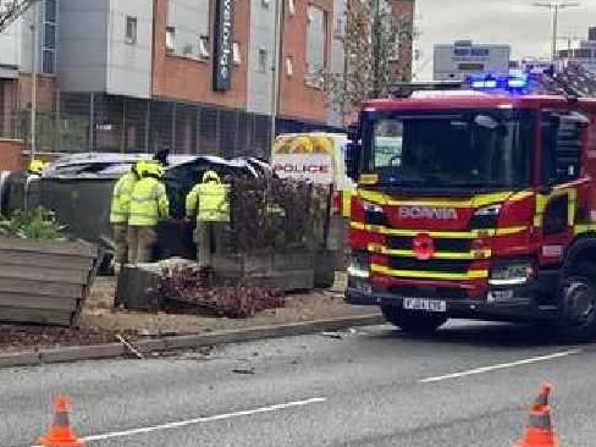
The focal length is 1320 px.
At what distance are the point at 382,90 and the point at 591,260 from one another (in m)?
20.1

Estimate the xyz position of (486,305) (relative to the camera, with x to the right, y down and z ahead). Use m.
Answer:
(2.07, 0.91, 14.52)

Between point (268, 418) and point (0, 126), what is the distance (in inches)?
1118

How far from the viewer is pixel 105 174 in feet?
71.8

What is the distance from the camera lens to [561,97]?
14.9 metres

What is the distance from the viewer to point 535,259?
14.6 m

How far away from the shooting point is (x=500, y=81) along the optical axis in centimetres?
1517

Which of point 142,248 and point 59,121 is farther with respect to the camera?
point 59,121

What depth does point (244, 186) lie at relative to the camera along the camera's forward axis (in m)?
17.9

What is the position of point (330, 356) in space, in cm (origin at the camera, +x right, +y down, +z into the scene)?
(35, 142, 1411)

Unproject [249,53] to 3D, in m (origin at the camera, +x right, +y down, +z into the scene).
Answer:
(-1.98, -6.99, 53.98)

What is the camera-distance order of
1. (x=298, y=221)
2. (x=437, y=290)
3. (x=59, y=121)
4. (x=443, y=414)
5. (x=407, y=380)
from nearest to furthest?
(x=443, y=414) < (x=407, y=380) < (x=437, y=290) < (x=298, y=221) < (x=59, y=121)

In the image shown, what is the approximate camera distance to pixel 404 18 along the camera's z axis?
3805 centimetres

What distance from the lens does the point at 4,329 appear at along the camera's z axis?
1362 cm

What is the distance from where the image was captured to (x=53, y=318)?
541 inches

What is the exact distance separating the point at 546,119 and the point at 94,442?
24.7 ft

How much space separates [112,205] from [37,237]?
135 inches

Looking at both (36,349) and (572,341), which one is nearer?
(36,349)

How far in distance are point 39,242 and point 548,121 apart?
5.69 meters

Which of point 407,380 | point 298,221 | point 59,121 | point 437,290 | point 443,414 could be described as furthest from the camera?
point 59,121

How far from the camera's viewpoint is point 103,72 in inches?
1754

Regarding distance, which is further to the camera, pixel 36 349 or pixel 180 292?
pixel 180 292

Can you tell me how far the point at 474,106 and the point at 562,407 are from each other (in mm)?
4772
